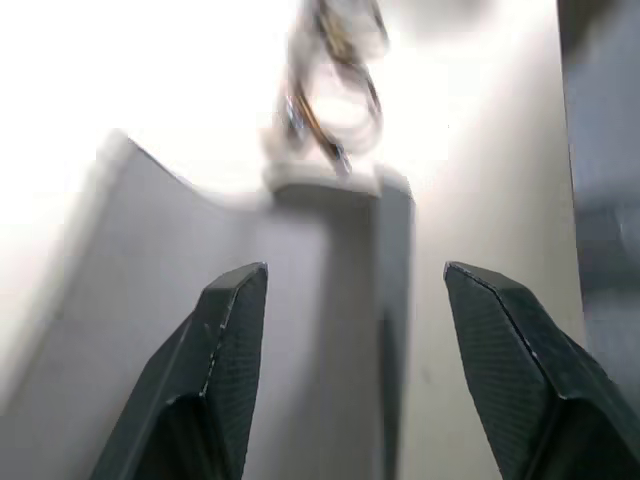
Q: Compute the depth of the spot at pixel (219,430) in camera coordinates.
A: Approximately 63 mm
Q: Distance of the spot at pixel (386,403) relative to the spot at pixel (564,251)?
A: Approximately 103 mm
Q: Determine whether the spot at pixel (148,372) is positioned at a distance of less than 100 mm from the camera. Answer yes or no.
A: Yes
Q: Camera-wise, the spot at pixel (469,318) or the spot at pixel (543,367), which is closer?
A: The spot at pixel (543,367)
